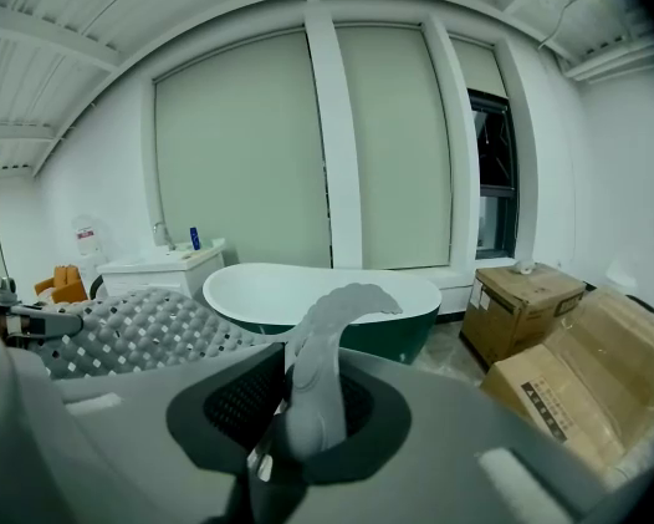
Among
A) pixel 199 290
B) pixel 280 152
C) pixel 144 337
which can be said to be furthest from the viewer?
pixel 280 152

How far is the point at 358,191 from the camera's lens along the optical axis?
1.140 metres

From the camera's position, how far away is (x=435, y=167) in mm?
1183

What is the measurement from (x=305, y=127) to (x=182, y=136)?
1041mm

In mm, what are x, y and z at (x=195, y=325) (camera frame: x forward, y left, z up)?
(282, 233, -119)

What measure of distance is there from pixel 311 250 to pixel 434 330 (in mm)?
1100

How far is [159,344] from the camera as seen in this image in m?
0.221

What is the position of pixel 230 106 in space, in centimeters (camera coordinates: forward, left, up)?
(104.0, 68.8, 117.9)

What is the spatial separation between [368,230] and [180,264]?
1202mm

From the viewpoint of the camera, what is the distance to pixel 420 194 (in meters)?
1.249

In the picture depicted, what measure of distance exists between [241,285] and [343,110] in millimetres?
1244

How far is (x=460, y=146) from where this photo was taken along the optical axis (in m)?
1.029

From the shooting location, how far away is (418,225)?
1324mm

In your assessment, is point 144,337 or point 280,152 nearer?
point 144,337

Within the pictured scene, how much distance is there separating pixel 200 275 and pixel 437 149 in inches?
70.02

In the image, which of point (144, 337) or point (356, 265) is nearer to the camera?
point (144, 337)

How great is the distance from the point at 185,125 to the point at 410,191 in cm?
184.3

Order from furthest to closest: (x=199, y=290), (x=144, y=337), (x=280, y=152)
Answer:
(x=280, y=152)
(x=199, y=290)
(x=144, y=337)

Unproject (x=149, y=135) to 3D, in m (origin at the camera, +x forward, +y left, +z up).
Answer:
(0.988, 1.490, 1.106)

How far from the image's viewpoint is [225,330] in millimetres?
323

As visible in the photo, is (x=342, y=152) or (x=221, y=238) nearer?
(x=342, y=152)

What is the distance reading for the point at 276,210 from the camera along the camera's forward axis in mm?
1299

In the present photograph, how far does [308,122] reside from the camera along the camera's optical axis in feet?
3.641
